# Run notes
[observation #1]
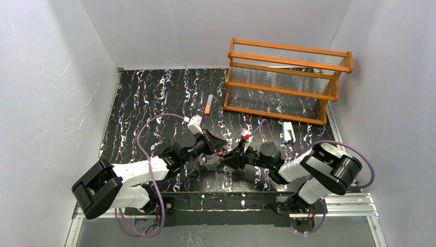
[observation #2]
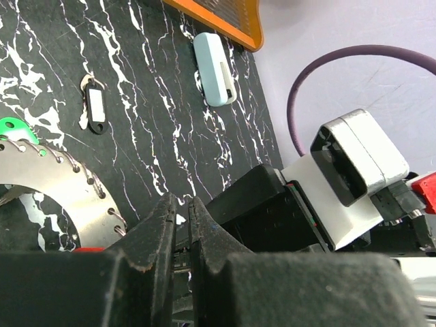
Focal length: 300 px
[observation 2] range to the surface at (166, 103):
35.5 cm.
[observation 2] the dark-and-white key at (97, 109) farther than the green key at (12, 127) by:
6.6 cm.
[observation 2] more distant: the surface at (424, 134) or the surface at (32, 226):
The surface at (424, 134).
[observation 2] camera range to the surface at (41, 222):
20.5 cm.
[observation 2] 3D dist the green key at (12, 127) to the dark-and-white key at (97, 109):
7.9 cm.
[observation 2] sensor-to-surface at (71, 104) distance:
24.1 cm.
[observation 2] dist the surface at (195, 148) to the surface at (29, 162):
24.2 cm.
